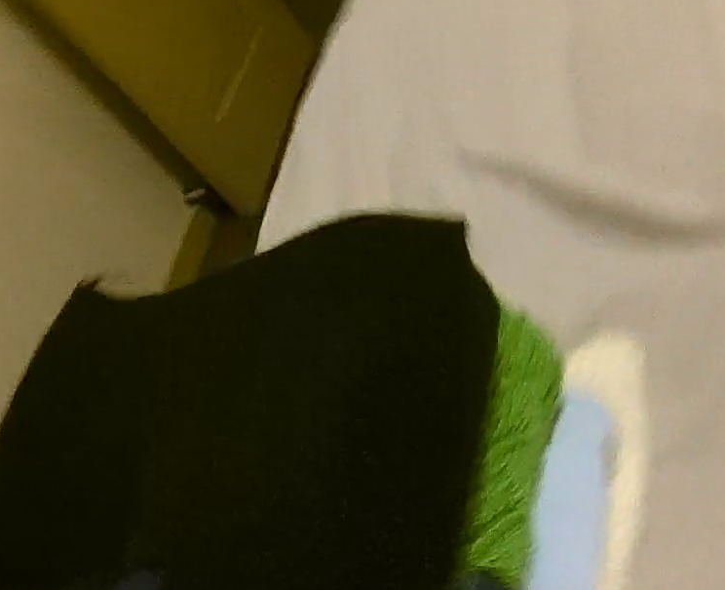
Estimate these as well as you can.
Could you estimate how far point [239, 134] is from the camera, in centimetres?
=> about 160.9 cm
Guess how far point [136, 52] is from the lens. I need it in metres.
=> about 1.373 m
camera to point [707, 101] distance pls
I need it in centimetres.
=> about 44.2 cm
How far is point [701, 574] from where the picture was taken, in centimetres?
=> about 29.0 cm
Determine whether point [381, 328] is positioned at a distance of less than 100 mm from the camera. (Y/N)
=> N
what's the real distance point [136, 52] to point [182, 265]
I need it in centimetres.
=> about 47.3 cm
